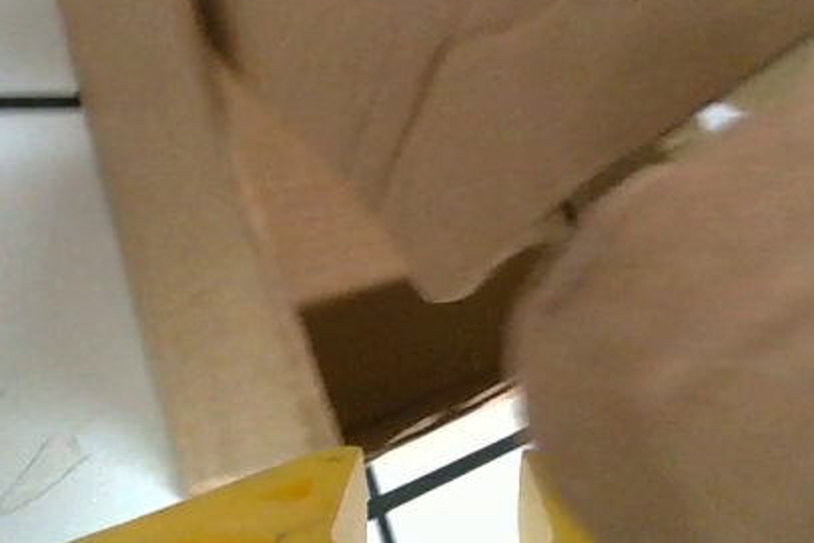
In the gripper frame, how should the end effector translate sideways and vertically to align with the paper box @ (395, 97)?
Go 0.2 inches to the left and 1.4 inches up.
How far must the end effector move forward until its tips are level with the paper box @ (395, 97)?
1.3 inches or so.
